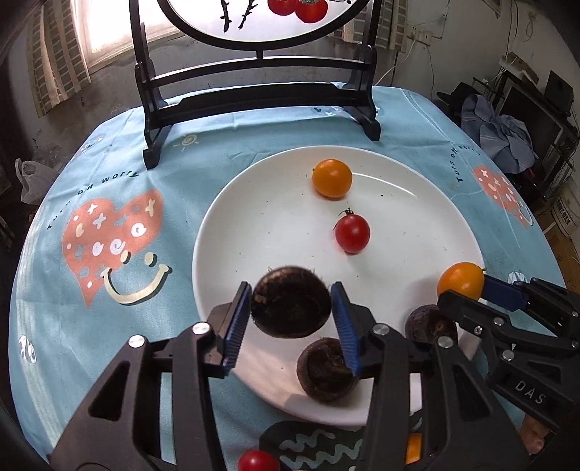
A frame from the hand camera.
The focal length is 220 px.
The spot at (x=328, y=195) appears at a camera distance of 216 millimetres.
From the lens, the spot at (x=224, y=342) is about 72 millimetres away.
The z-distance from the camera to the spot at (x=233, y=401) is 116 millimetres.
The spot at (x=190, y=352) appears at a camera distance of 62 millimetres.
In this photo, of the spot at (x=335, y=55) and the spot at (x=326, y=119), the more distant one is the spot at (x=335, y=55).
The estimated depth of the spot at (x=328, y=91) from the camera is 309 millimetres.
